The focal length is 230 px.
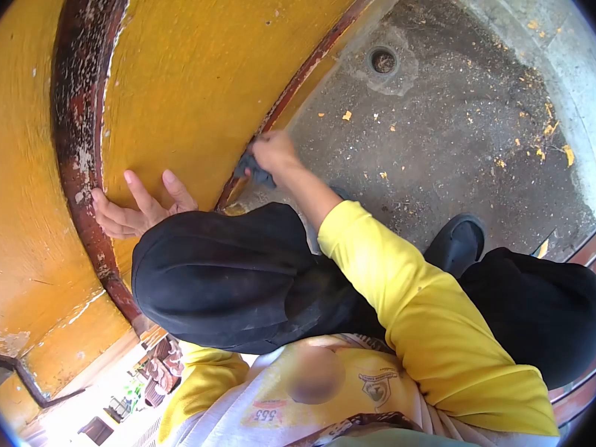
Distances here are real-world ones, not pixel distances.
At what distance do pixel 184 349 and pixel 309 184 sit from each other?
342 mm

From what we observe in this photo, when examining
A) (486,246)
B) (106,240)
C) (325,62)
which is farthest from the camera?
(486,246)

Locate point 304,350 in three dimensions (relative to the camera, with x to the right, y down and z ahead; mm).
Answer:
(9, 159, 256)

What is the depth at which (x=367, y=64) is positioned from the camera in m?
0.34

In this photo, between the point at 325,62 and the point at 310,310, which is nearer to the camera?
the point at 310,310

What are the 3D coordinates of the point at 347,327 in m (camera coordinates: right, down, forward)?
(0.074, 0.153, 0.310)

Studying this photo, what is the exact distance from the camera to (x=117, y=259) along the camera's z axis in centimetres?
28.0

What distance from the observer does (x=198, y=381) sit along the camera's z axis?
0.792 ft

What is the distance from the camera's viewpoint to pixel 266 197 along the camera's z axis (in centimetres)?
59.0

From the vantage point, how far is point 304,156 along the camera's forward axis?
0.48 meters

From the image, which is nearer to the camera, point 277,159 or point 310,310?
point 310,310

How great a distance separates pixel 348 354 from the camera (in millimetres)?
240

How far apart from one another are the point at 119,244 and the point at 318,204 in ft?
0.99

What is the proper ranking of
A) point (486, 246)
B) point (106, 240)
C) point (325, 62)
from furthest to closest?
point (486, 246), point (325, 62), point (106, 240)

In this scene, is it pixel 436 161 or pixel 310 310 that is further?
pixel 436 161

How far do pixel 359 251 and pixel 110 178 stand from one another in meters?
0.29

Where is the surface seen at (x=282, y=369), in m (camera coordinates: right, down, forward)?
(-0.017, 0.169, 0.226)

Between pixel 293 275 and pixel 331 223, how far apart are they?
0.09 metres

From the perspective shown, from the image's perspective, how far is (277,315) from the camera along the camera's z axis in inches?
7.41

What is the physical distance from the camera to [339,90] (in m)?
0.38

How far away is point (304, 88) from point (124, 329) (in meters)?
0.53

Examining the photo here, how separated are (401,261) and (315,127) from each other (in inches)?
12.62

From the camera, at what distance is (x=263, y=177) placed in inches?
14.79
